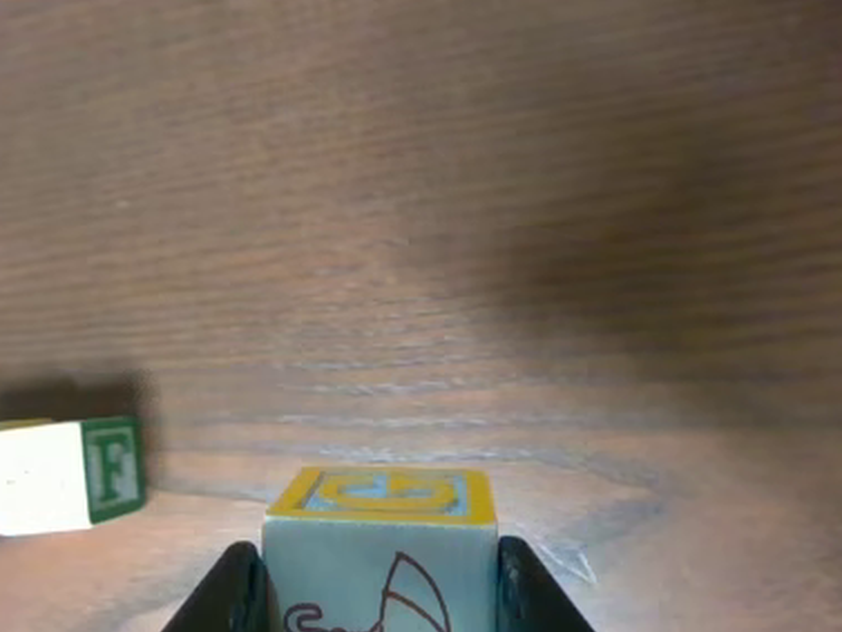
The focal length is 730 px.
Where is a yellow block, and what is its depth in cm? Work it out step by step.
Position in the image: (336, 494)
Endpoints: (285, 491), (490, 498)
Apparent size = √((490 - 285)² + (498 - 491)²) = 205 px
Real size ≈ 2.8 cm
Distance = focal length · real size / apparent size = 730 · 2.8 / 205 = 10.0 cm
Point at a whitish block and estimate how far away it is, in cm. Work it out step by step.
Position in the image: (380, 532)
Endpoints: (273, 605), (494, 605)
Apparent size = 494 - 273 = 221 px
Real size ≈ 2.6 cm
Distance = focal length · real size / apparent size = 730 · 2.6 / 221 = 8.6 cm
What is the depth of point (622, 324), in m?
0.197
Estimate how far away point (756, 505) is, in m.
0.186
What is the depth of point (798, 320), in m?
0.186
